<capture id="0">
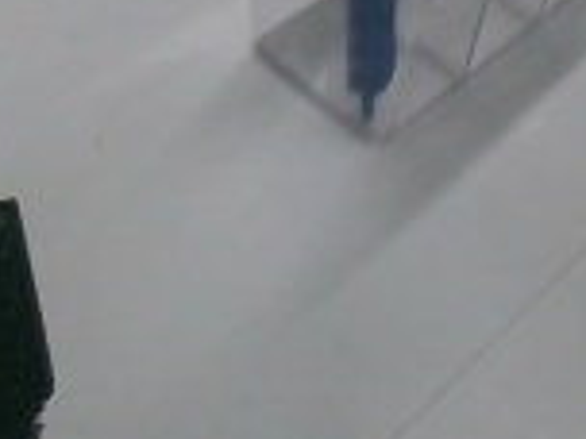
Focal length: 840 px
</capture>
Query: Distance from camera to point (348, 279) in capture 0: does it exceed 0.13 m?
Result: yes
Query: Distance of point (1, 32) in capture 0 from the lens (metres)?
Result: 0.286
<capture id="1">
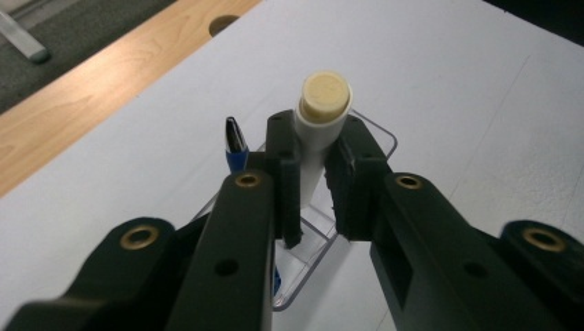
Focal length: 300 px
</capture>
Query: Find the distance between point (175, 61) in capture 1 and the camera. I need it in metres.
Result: 0.342
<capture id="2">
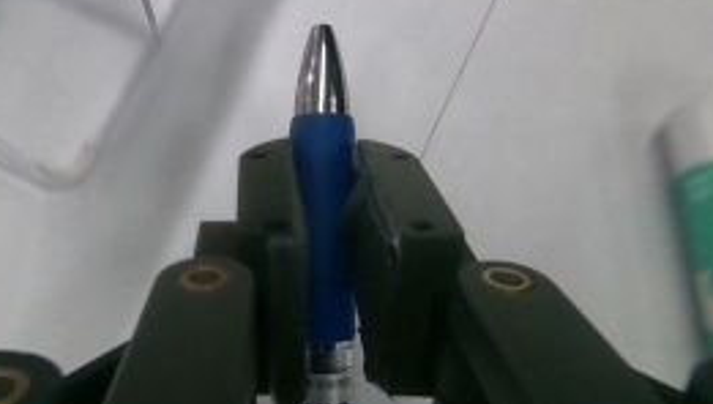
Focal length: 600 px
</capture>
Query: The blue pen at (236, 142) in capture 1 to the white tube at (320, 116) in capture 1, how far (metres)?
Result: 0.061
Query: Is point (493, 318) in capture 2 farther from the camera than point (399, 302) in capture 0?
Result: no
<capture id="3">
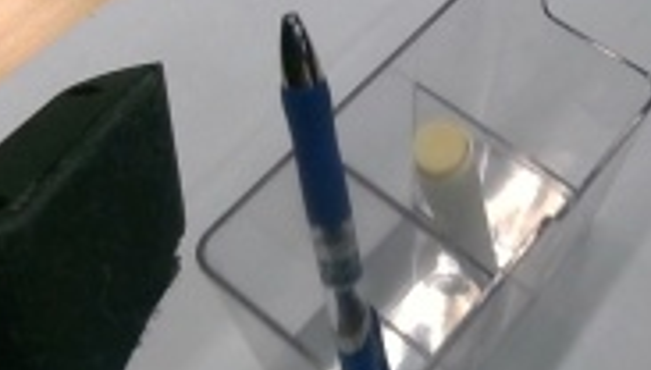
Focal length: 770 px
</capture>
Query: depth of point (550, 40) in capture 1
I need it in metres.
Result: 0.369
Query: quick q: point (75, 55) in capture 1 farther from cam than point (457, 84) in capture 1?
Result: yes
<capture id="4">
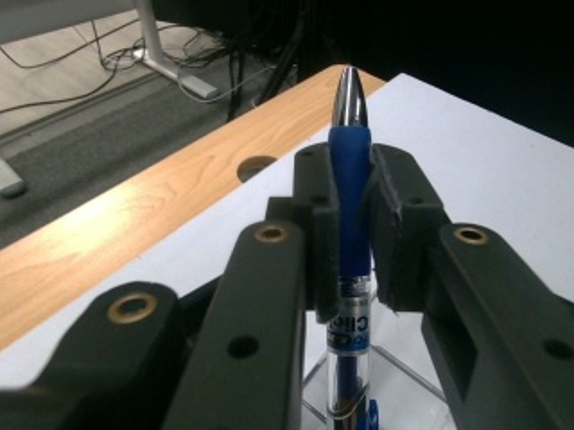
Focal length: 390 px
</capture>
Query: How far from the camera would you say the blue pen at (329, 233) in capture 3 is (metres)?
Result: 0.197
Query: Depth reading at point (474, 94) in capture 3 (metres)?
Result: 0.258
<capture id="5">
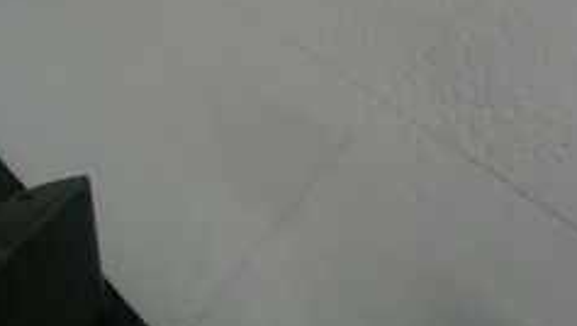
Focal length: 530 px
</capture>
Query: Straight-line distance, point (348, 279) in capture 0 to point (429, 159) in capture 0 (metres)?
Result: 0.052
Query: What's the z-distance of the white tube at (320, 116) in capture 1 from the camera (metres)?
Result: 0.087
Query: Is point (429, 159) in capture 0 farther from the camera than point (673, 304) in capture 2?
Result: yes
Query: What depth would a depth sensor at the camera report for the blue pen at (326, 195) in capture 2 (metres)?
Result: 0.103
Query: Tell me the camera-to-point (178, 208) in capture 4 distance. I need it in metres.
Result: 0.357
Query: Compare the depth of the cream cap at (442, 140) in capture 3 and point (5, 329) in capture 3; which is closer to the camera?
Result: point (5, 329) in capture 3
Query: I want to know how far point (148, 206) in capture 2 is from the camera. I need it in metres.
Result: 0.131
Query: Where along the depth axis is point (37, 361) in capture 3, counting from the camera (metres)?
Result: 0.078
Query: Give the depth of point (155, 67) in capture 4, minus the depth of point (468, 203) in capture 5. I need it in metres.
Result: 1.475
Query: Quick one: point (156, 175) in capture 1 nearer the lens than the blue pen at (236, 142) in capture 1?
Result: no
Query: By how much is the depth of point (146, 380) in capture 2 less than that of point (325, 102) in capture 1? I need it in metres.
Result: 0.027
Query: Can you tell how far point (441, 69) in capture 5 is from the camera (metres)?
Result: 0.184
